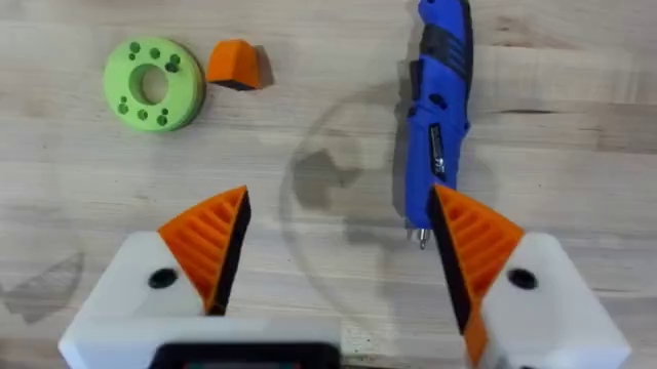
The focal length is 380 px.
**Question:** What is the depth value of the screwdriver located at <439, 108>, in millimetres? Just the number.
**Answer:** 320

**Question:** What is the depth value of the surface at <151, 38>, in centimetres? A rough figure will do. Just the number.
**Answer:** 34

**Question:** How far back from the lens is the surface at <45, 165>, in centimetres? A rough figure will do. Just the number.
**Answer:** 38

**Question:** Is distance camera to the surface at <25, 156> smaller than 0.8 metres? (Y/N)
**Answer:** Y

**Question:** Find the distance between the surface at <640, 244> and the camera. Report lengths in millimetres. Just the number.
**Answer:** 369

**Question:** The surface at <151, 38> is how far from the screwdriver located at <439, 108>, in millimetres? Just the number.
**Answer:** 266

